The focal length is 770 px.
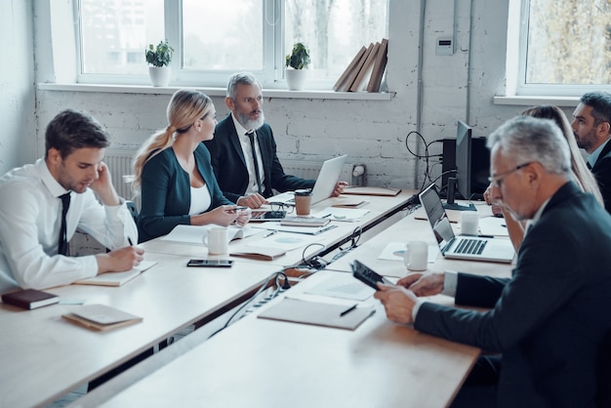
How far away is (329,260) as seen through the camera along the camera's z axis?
3.04 metres

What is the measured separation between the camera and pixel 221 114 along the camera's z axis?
202 inches

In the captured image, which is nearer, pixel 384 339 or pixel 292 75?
pixel 384 339

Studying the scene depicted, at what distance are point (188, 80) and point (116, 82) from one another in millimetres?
583

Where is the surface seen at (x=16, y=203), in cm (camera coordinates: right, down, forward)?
(-94, 0, 249)

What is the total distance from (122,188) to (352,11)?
201cm

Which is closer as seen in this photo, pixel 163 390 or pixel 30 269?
pixel 163 390

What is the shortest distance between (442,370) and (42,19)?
454 cm

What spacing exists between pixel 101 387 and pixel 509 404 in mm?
980

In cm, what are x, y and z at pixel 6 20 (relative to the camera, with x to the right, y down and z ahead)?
(-203, -124, 522)

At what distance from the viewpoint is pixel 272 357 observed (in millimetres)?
1809

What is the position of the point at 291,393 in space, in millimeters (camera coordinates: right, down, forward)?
(-29, 396, 1606)

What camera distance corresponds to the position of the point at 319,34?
5043 millimetres

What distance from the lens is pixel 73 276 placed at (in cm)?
241

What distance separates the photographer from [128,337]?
76.4 inches

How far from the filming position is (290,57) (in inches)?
193

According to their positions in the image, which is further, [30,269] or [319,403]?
[30,269]

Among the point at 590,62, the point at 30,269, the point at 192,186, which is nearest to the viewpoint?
the point at 30,269

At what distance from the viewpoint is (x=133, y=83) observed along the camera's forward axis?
5520 millimetres

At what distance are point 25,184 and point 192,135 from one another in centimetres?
125

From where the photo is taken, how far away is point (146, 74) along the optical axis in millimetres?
5516

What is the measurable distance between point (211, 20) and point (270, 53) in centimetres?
51

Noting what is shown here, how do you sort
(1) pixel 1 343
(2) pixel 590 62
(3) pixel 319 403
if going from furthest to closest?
(2) pixel 590 62 → (1) pixel 1 343 → (3) pixel 319 403
